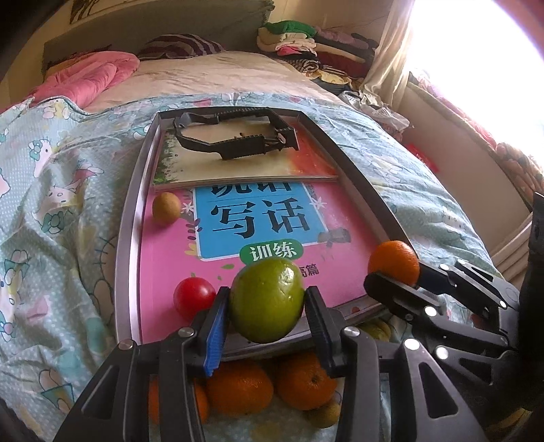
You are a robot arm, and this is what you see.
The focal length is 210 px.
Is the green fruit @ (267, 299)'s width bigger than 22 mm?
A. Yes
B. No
A
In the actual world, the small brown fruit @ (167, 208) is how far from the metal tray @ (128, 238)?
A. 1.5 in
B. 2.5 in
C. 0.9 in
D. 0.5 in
A
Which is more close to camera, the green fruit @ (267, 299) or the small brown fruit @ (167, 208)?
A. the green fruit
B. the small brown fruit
A
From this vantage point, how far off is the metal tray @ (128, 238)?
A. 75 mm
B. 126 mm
B
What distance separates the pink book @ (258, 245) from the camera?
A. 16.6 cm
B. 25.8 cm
A
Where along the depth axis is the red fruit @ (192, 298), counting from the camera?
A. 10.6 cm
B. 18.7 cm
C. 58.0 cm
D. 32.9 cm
A
